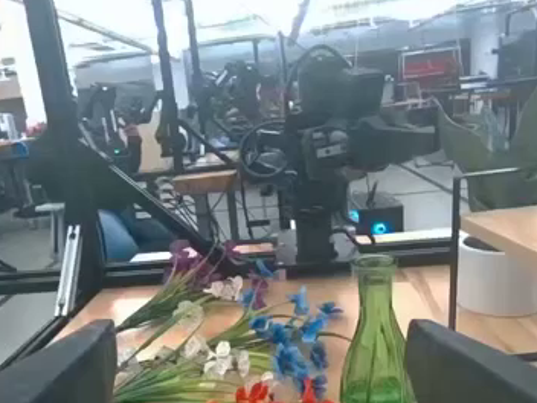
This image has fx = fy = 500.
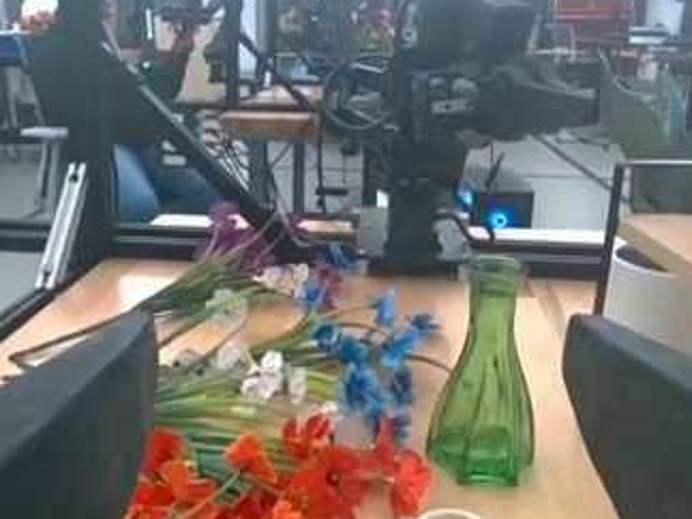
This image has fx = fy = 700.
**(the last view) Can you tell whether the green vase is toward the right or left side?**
Right.

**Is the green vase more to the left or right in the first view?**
Right.

